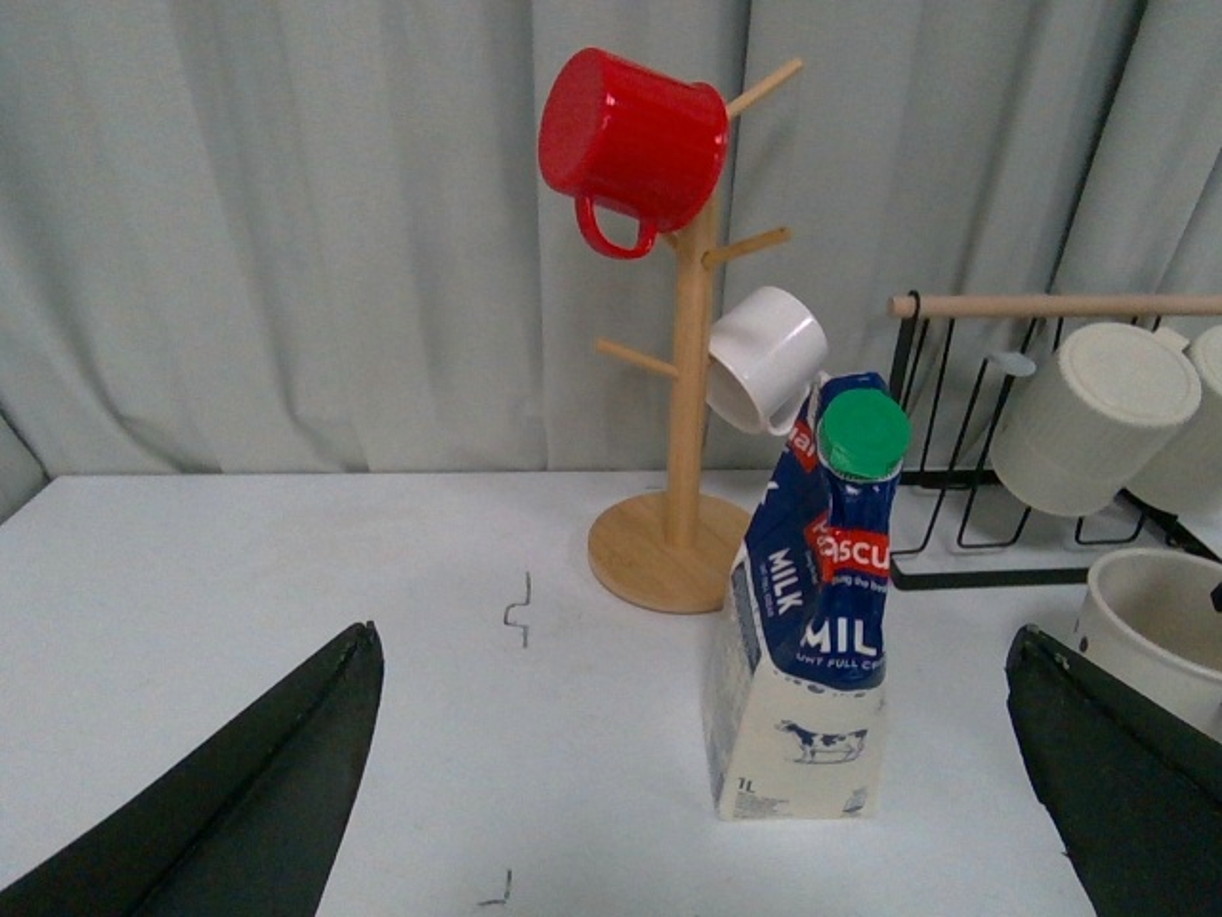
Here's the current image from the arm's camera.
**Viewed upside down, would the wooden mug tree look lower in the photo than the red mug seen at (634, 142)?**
No

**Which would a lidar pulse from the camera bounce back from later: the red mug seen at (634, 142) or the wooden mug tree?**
The wooden mug tree

